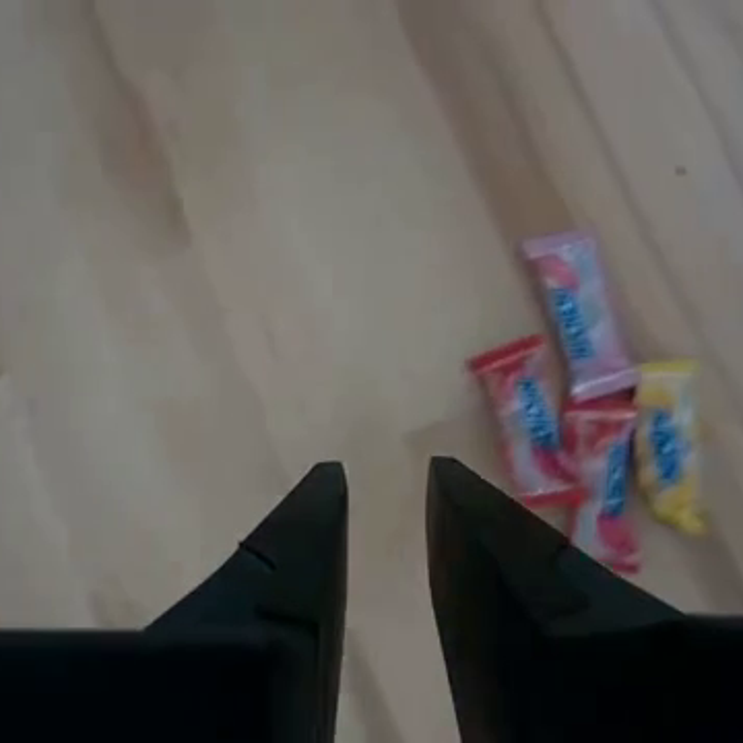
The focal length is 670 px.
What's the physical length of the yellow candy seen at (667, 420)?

57 mm.

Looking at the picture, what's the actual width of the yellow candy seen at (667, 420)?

19 mm.

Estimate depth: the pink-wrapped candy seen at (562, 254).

248 mm.

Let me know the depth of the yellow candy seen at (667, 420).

233 mm.

